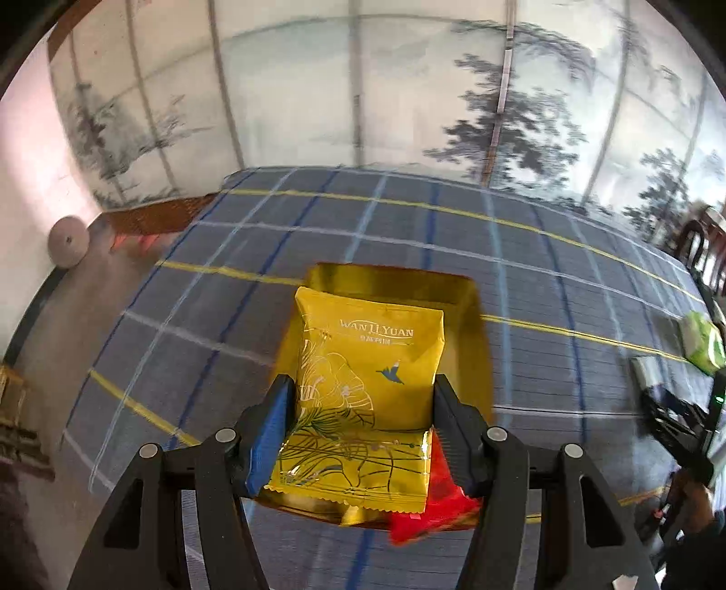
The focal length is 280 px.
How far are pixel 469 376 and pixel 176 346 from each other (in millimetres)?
331

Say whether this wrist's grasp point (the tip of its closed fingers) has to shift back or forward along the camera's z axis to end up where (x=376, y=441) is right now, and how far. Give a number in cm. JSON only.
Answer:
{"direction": "back", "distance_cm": 3.2}

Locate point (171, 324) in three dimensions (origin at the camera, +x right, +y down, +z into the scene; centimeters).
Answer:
(-24.8, 2.0, 30.4)

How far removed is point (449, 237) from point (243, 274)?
0.979 feet

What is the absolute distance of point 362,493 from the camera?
9.2 centimetres

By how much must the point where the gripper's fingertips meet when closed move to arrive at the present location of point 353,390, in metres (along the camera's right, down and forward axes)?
(-0.003, -0.004, -0.028)

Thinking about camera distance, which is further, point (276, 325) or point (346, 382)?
point (276, 325)

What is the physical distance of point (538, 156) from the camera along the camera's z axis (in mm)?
755

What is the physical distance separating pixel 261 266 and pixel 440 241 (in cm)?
25.6

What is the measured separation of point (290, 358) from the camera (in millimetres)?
242

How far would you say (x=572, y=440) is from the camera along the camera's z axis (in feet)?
0.663

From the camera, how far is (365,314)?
12.1cm

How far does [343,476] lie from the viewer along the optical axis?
9.4cm

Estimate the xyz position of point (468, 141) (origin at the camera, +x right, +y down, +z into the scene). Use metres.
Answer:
(0.368, -0.577, 0.789)

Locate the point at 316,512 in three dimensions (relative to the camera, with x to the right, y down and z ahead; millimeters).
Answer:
(-30, 137, 151)

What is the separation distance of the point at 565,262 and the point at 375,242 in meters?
0.313

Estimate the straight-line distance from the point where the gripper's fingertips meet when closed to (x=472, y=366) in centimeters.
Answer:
16.5

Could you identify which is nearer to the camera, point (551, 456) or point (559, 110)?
point (551, 456)

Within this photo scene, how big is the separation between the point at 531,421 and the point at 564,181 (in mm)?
1056

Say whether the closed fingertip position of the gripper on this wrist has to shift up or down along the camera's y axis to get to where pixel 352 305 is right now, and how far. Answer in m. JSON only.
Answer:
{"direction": "up", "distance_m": 0.036}

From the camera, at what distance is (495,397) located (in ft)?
0.795

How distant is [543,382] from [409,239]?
261 mm

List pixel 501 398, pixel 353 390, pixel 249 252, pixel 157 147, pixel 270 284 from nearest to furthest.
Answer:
pixel 353 390, pixel 501 398, pixel 270 284, pixel 249 252, pixel 157 147

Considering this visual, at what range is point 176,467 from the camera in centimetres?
5.9

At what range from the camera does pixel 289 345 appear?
0.784ft

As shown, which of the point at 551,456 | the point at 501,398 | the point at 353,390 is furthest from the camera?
the point at 501,398

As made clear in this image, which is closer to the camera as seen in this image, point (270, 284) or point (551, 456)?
point (551, 456)
